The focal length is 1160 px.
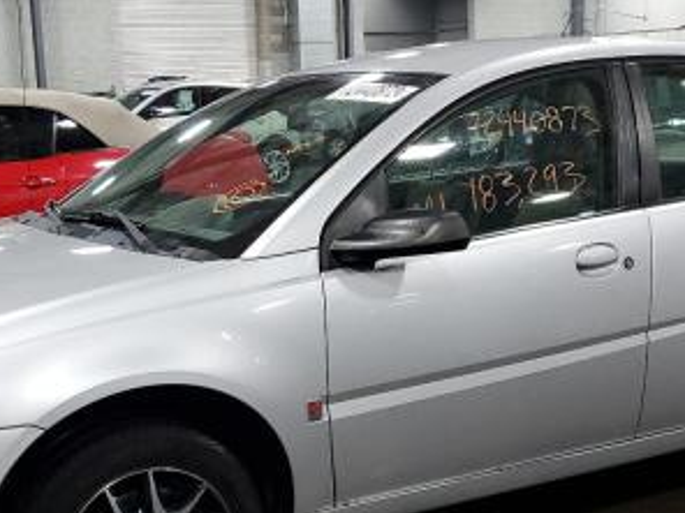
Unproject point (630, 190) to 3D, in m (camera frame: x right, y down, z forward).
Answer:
(0.84, -0.19, 3.45)

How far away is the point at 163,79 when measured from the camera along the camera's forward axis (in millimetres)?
16947

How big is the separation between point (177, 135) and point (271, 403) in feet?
4.58

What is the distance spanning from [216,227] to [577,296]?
1.03m

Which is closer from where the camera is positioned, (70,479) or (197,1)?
(70,479)

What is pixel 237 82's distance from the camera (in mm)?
18717

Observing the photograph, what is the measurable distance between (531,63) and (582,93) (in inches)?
7.4

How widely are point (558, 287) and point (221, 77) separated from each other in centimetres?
1685

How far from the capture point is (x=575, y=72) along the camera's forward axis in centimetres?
350

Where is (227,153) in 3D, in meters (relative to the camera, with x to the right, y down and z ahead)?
(-0.35, -0.31, 3.56)

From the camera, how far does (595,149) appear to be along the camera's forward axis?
346 centimetres

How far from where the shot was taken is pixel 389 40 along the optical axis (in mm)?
26337

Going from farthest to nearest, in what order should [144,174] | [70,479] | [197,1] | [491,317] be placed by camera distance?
[197,1]
[144,174]
[491,317]
[70,479]

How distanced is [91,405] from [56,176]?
4299 mm

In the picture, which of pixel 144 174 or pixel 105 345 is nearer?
pixel 105 345

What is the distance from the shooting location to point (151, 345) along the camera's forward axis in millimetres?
2692

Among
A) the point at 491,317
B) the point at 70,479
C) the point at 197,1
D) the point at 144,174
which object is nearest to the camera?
the point at 70,479

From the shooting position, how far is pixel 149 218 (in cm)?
339

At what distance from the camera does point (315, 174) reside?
3123 millimetres

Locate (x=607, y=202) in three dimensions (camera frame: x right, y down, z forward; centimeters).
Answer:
(77, -16, 342)

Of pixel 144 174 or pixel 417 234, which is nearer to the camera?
pixel 417 234

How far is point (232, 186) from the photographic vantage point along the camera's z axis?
333 centimetres

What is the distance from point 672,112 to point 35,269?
76.8 inches
